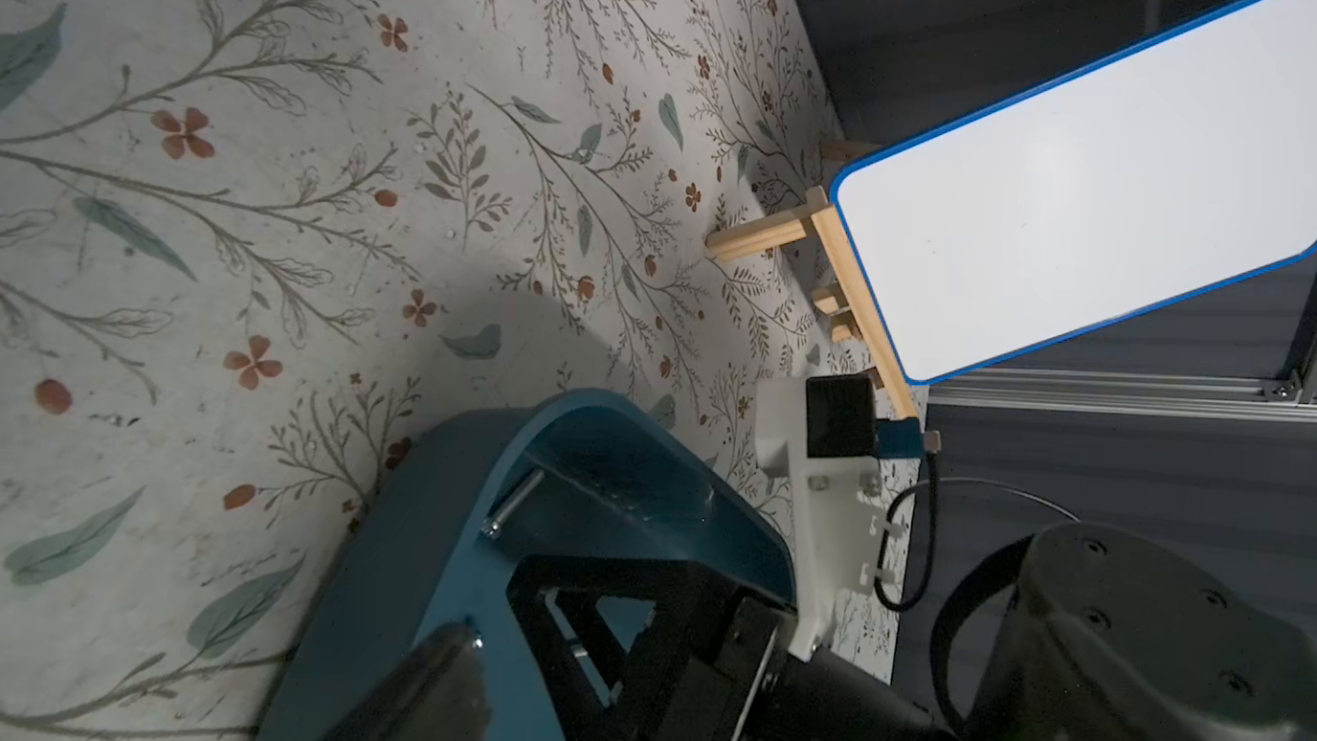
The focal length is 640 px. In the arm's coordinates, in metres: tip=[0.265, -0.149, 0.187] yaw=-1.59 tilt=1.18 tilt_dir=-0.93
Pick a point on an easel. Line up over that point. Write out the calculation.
Easel: at (840, 298)
Where the gripper would land: (182, 530)
Error right in the picture ≈ 0.332 m
Error up in the picture ≈ 0.089 m
Picture right, in the arm's axes = (cos(yaw), sin(yaw)) = (cos(-1.59), sin(-1.59)) = (-0.019, -1.000)
Picture up, in the arm's axes = (-sin(yaw), cos(yaw)) = (1.000, -0.019)
Move = error right × picture right + error up × picture up = 0.332 × (-0.019, -1.000) + 0.089 × (1.000, -0.019) = (0.083, -0.334) m
Target = tip + move = (0.265, -0.149) + (0.083, -0.334) = (0.348, -0.483) m
Length of the move = √(0.083² + (-0.334)²) = 0.344 m
Lined up before moving (within 0.02 m)? 0.344 ≥ 0.02, so no
